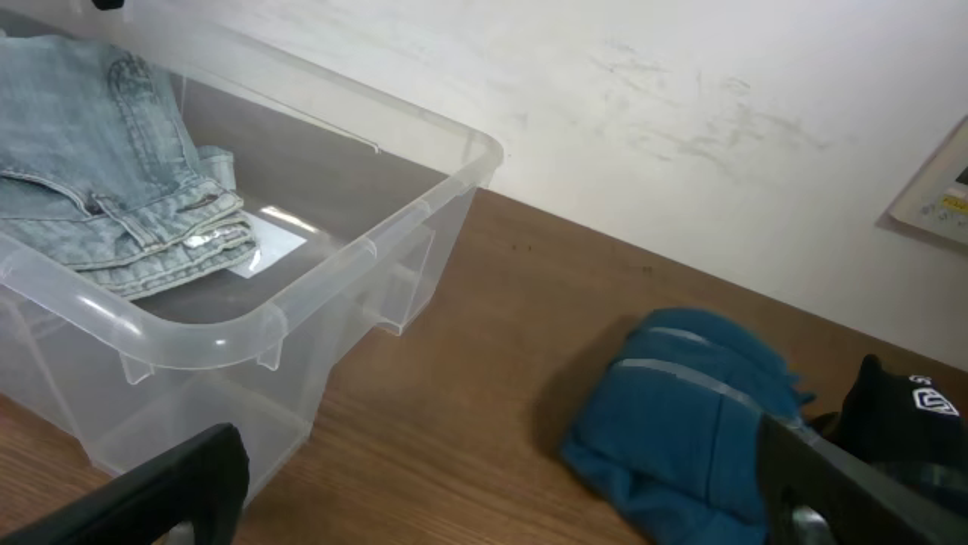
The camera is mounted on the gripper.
[request] Sideways move to line up with the jeans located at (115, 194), please. [cm] Roughly is fine. Number only. Positive means right.
[reply] -25
[request] How far forward, along the gripper's axis, is the jeans from the tips of the jaws, in cm? Roughly is fine. Number only.
[reply] 25
